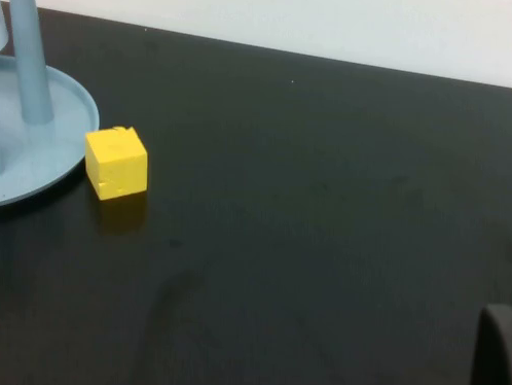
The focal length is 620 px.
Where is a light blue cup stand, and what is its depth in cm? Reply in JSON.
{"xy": [22, 117], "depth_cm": 41.2}
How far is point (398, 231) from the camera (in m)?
0.40
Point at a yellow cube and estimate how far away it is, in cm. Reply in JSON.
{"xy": [115, 153], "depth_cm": 36.9}
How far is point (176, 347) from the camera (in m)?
0.31
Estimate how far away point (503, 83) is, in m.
0.56
